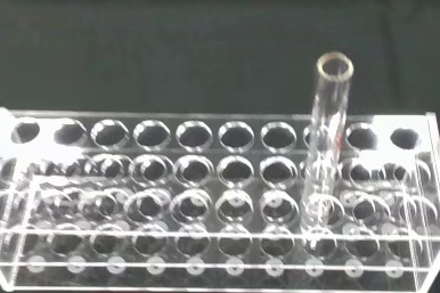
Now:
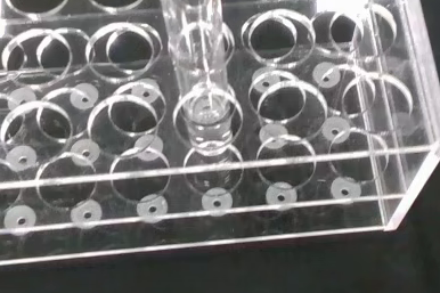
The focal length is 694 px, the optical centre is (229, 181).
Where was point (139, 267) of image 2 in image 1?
out of view
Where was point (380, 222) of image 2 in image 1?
[414, 289]
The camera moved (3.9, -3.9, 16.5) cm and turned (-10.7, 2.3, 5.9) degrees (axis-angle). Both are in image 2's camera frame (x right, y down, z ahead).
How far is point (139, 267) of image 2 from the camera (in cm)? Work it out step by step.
Same point in image 1: out of view, so can't triangulate
Depth by eye ≈ 25.0 cm
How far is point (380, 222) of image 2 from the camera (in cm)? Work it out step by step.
Same point in image 1: (414, 289)
Lens distortion: small
With the camera's turn undone = (414, 289) rotated by (10.7, -2.3, -5.9) degrees = (386, 141)
Shift in y = 141 − 222 = -81 px
Pixels from centre = 141 − 181 = -40 px
Depth = (focal length × move down − pixels from centre × move ahead) ÷ shift = (694 × (-3.9) − (-40) × 16.5) ÷ (-81) = (-2706.6 − (-660)) ÷ (-81) = -2046.6 ÷ (-81) = 25.3 cm
